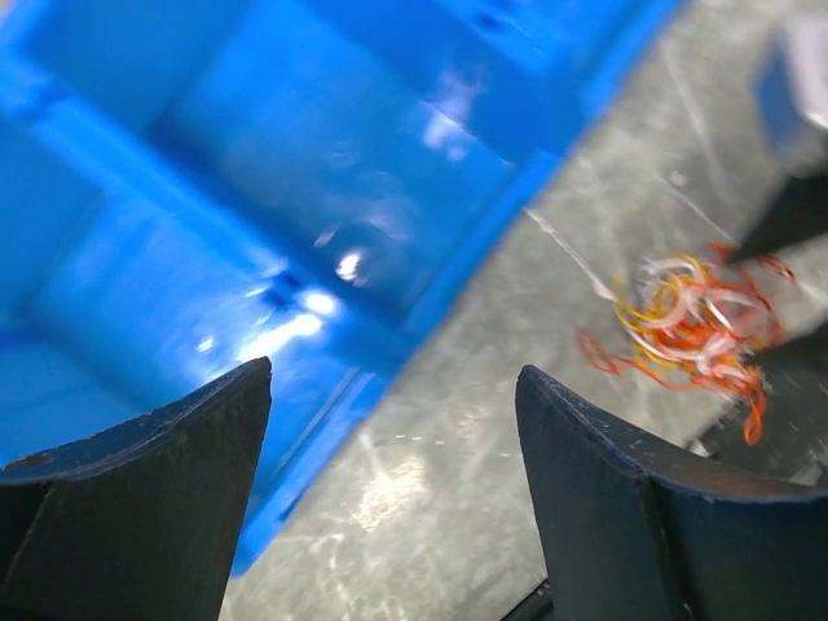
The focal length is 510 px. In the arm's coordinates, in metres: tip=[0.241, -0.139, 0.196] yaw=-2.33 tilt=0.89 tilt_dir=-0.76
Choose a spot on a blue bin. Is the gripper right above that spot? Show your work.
Blue bin: pixel (242, 180)
Going straight down, the gripper lands at: (403, 348)
Error right in the image ~ -0.108 m
Error up in the image ~ 0.105 m
Image right, in the arm's axes = (cos(yaw), sin(yaw)) = (cos(-2.33), sin(-2.33)) = (-0.688, -0.725)
Image up, in the arm's axes = (-sin(yaw), cos(yaw)) = (0.725, -0.688)
Move = error right * image right + error up * image up = -0.108 * (-0.688, -0.725) + 0.105 * (0.725, -0.688) = (0.150, 0.006) m
Goal = tip + move = (0.241, -0.139) + (0.150, 0.006) = (0.391, -0.133) m
Distance to move = sqrt(0.150**2 + 0.006**2) = 0.150 m
Lined up (within 0.02 m)? 0.150 >= 0.02, so no
